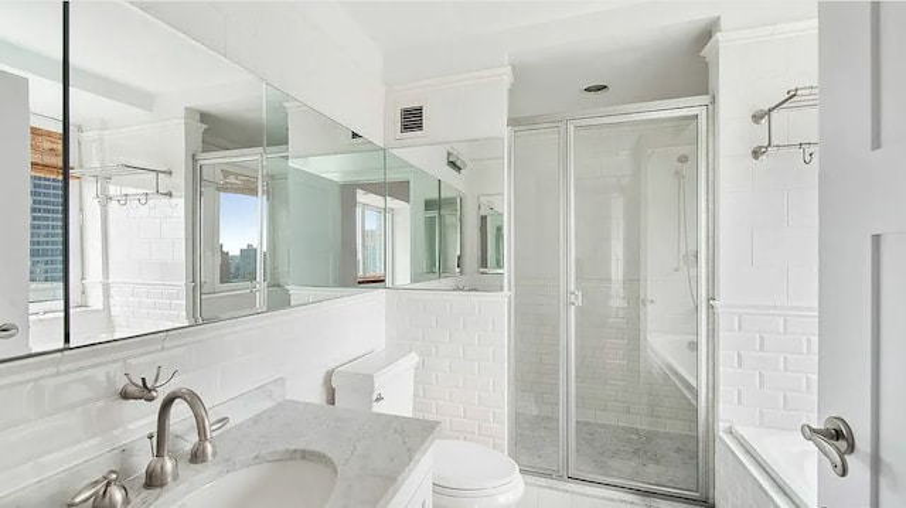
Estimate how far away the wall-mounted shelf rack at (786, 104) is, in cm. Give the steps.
Edge pixels: (805, 86), (804, 164)
True span ≈ 35.0 cm
Span in pixels = √((805 − 804)² + (164 − 86)²) = 78 px
Focal length ≈ 400 px
Distance = focal length × true span ÷ span in pixels = 400 × 35.0 ÷ 78 = 179.5 cm
